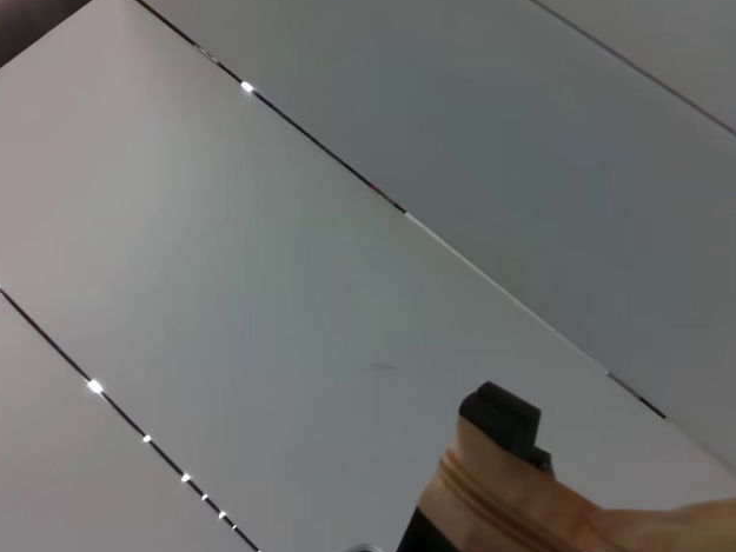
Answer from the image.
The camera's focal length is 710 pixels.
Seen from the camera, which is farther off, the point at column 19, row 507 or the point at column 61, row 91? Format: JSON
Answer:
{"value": "point at column 61, row 91"}
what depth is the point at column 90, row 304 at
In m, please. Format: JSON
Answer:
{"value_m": 0.853}
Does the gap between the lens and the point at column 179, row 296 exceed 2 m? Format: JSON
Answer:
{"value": false}
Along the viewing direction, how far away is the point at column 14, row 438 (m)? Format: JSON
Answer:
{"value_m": 0.794}
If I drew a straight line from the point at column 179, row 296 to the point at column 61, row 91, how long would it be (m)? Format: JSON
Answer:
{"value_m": 0.340}
